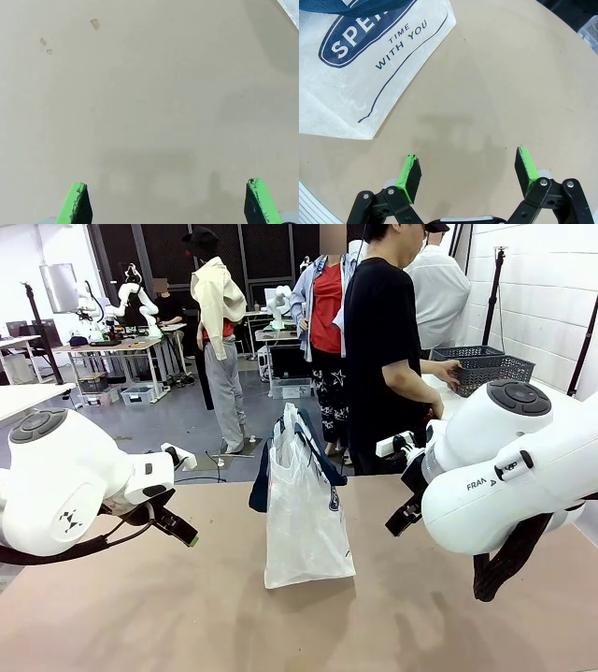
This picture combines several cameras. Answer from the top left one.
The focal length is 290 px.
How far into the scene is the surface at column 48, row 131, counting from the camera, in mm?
288 mm
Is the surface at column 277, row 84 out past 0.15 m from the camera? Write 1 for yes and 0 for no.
1
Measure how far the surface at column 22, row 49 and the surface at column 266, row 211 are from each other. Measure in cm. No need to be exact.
30 cm
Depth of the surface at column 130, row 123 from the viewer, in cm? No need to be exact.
27 cm
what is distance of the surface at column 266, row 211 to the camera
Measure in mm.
106 mm
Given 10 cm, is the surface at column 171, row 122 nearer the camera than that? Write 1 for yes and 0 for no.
0
